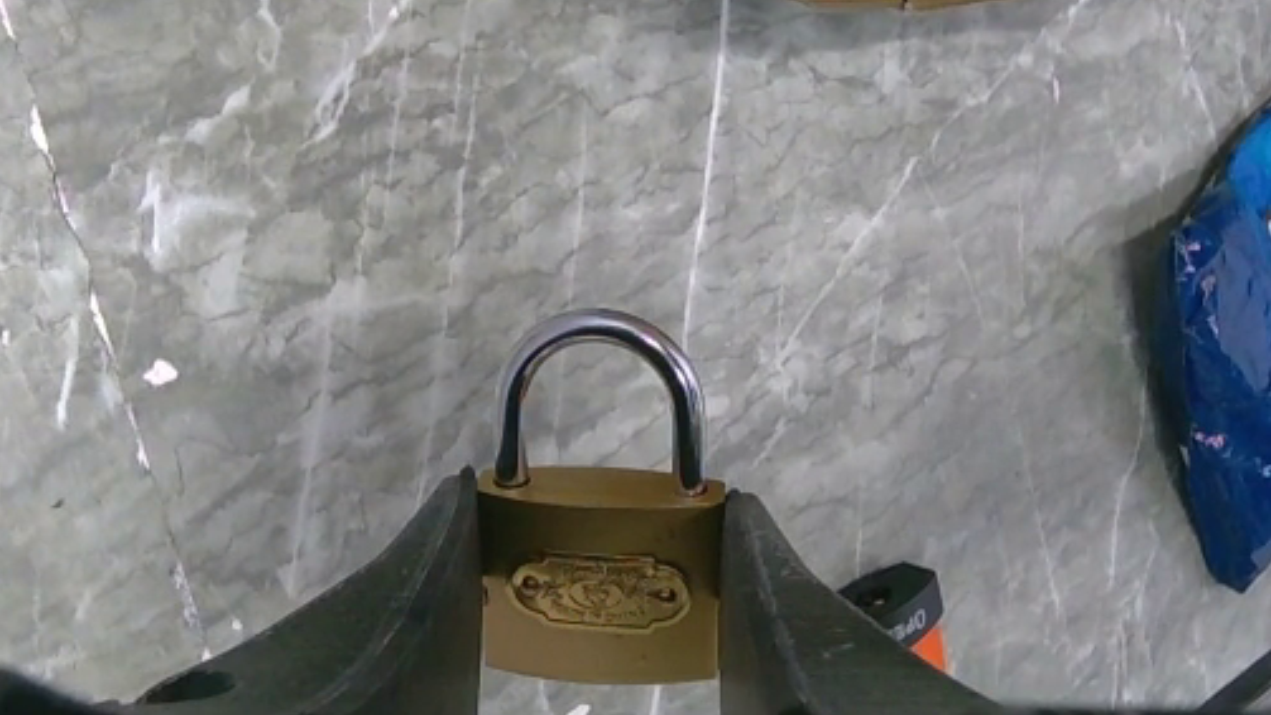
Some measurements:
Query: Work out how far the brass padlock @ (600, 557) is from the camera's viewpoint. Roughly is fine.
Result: 14 cm.
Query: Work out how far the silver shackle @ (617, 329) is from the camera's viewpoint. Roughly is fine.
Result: 14 cm.
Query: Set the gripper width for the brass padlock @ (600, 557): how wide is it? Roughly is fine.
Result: 3 cm.
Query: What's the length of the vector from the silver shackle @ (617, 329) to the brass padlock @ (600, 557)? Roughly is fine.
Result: 3 cm.
